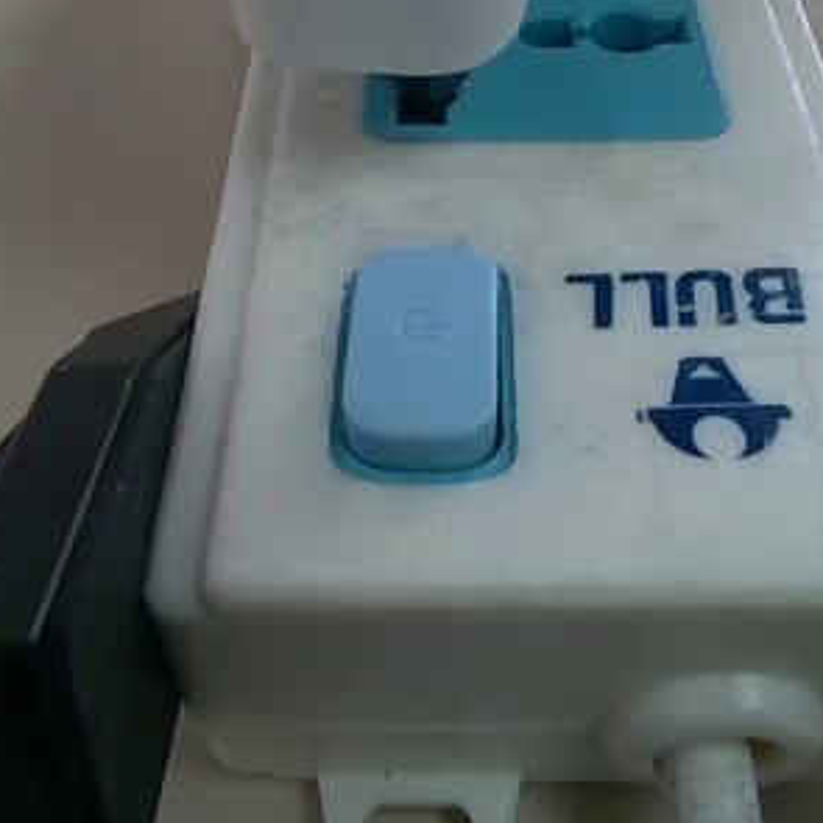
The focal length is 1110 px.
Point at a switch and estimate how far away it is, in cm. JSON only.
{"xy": [425, 366], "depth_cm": 8.1}
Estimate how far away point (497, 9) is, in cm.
8.6
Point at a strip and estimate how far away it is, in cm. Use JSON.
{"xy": [567, 414], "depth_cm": 7.8}
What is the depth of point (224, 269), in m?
0.09
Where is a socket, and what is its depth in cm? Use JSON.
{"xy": [556, 48], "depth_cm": 11.0}
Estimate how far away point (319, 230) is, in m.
0.10
